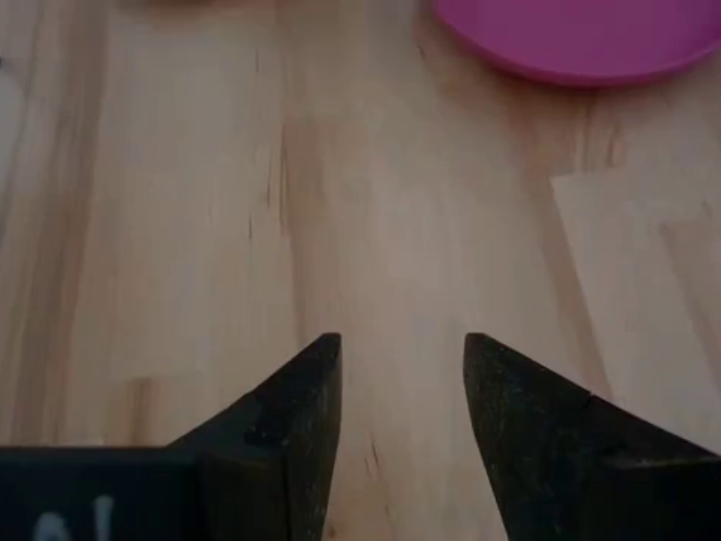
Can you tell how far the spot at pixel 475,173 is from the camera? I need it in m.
0.264 m
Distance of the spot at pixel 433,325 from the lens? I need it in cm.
23.4 cm
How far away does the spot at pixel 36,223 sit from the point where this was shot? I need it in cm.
27.0 cm
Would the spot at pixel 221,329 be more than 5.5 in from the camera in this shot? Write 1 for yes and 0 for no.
1
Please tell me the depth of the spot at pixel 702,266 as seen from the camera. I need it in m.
0.236 m
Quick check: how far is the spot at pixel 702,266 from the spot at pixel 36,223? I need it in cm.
35.1 cm
